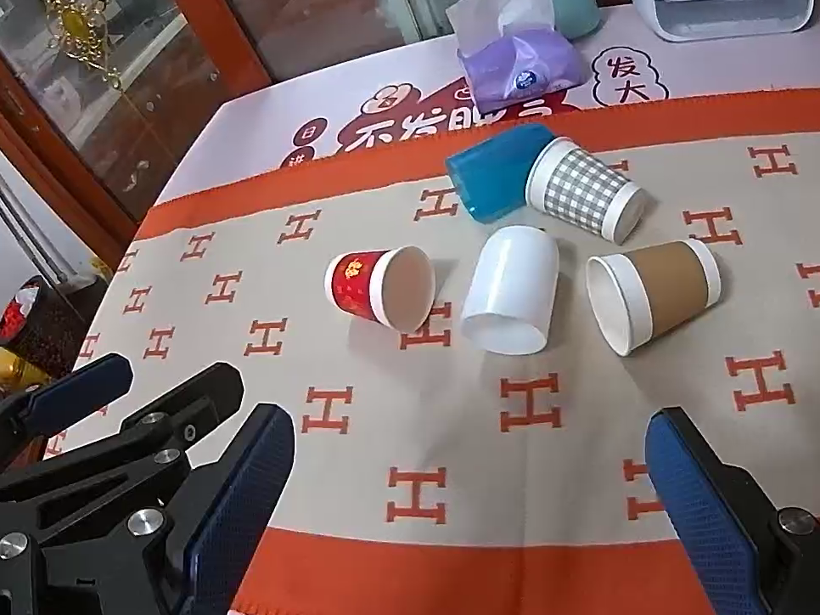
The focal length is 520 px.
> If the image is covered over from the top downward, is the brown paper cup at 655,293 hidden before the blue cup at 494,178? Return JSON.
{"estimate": "no"}
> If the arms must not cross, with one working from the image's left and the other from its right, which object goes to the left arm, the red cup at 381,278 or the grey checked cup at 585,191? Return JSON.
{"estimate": "the red cup"}
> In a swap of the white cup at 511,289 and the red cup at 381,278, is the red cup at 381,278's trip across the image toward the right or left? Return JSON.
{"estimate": "right"}
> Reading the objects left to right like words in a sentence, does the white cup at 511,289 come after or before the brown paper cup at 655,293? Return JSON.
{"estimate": "before"}
